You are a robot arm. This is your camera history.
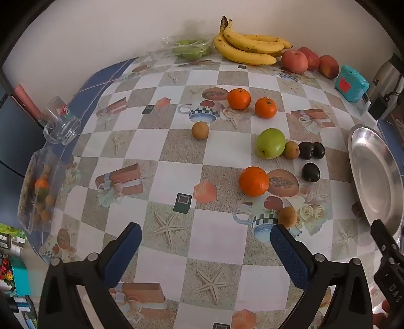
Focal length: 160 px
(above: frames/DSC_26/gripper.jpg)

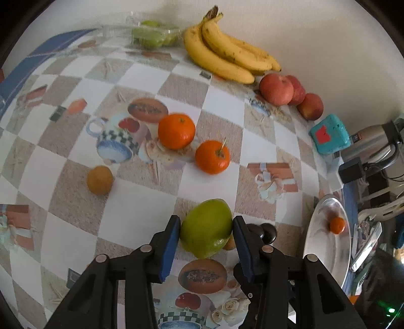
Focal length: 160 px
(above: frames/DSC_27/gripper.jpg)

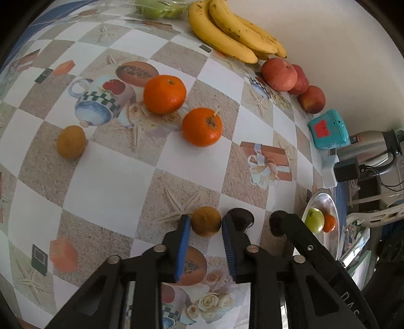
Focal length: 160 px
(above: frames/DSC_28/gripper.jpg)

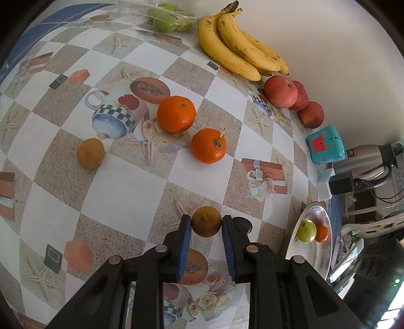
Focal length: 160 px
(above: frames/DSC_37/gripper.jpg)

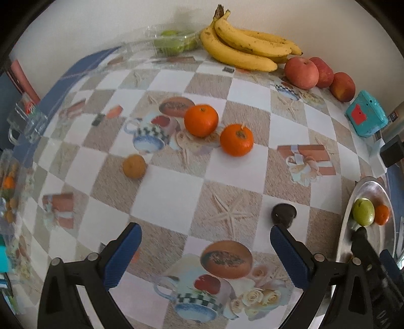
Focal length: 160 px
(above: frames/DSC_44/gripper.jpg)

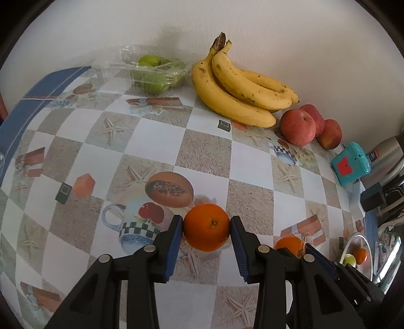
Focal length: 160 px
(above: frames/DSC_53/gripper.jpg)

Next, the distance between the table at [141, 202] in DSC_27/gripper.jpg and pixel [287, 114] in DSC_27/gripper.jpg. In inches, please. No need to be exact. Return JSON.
{"answer_in": 13}

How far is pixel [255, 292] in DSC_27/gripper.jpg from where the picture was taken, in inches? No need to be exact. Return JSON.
{"answer_in": 4}

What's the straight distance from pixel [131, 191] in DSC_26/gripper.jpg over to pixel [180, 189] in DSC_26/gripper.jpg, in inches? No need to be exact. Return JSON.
{"answer_in": 3}

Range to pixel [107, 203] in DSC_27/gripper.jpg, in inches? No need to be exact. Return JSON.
{"answer_in": 5}

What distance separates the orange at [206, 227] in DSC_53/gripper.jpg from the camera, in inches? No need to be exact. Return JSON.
{"answer_in": 4}

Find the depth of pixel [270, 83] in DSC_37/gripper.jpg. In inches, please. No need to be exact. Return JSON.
{"answer_in": 10}

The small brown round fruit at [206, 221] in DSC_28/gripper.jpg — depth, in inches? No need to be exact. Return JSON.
{"answer_in": 5}

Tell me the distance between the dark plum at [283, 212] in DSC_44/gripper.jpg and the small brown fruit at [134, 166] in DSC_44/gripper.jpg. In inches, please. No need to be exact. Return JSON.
{"answer_in": 6}

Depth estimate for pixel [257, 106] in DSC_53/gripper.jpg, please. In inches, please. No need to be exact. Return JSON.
{"answer_in": 9}

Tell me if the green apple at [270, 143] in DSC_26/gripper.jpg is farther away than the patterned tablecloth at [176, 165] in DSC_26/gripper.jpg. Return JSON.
{"answer": false}

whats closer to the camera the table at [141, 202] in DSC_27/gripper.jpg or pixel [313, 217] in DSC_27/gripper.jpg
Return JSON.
{"answer": "table at [141, 202] in DSC_27/gripper.jpg"}

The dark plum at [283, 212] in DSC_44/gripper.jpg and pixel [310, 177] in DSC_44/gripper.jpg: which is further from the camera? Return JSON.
{"answer": "pixel [310, 177] in DSC_44/gripper.jpg"}

